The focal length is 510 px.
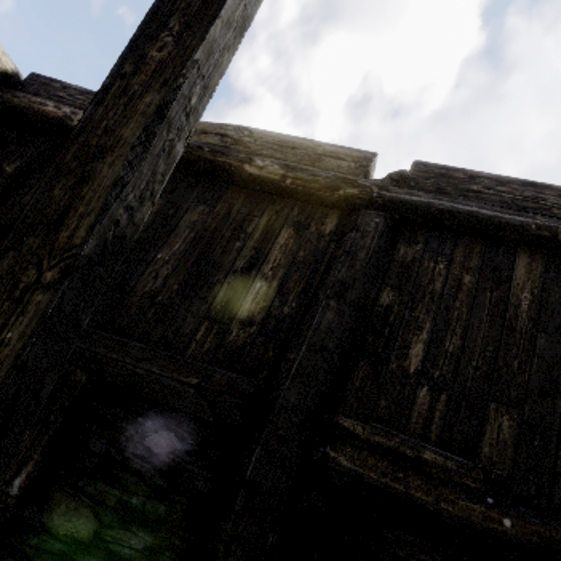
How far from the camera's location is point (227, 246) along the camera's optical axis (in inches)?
187

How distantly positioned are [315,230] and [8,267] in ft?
11.6

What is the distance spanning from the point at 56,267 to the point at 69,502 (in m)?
2.30

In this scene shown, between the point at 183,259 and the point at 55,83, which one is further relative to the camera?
the point at 55,83

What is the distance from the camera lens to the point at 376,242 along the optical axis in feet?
15.4

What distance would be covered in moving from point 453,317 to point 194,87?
9.57ft

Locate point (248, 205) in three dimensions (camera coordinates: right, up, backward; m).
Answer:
(-0.34, 0.71, -5.12)

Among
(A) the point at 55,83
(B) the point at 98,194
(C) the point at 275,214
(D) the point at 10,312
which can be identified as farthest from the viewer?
(A) the point at 55,83

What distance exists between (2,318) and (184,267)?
3068 millimetres

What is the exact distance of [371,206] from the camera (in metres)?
5.01

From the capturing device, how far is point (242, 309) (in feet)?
14.1

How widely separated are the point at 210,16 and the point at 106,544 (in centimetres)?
299

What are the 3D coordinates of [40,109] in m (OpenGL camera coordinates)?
(-2.74, 1.93, -5.80)

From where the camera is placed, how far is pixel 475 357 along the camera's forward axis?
13.3 ft

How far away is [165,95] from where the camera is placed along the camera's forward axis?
198 centimetres

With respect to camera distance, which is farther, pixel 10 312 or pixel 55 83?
pixel 55 83

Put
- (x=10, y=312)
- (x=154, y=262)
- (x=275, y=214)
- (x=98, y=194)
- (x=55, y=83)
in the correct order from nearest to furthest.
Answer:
1. (x=10, y=312)
2. (x=98, y=194)
3. (x=154, y=262)
4. (x=275, y=214)
5. (x=55, y=83)

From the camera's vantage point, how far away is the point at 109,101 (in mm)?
1961

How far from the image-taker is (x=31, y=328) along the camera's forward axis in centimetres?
151

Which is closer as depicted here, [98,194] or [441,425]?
[98,194]

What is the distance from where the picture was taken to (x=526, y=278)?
14.9 ft

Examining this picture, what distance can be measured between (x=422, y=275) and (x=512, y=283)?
688 mm

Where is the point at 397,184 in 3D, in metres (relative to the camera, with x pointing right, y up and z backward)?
(1.12, 0.92, -5.56)
